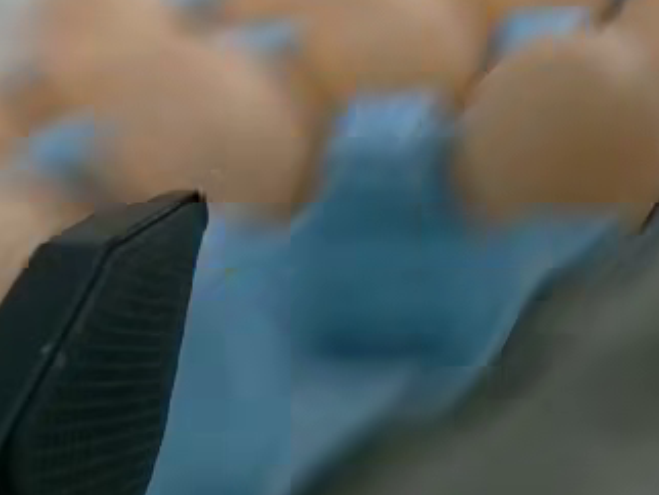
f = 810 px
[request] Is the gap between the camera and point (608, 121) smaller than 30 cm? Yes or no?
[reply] yes
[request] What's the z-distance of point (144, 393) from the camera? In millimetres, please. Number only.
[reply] 84
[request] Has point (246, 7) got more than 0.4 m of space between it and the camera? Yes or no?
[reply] no
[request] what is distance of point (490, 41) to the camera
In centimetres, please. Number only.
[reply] 16.5
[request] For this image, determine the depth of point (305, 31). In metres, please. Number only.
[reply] 0.159
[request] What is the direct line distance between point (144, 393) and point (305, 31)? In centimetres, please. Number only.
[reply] 9.5
